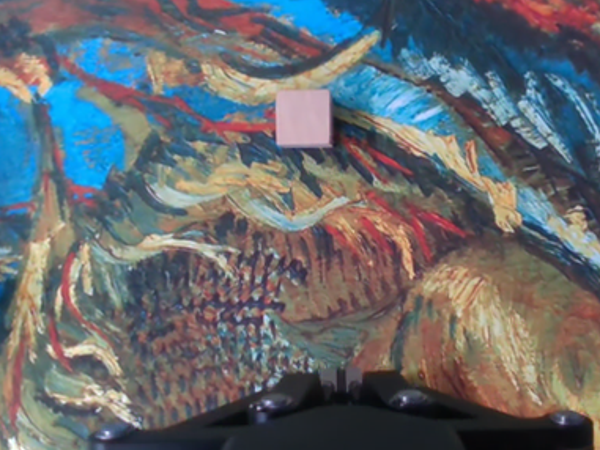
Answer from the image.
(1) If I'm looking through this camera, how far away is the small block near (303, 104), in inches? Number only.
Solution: 15.1
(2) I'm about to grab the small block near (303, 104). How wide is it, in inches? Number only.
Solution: 1.2
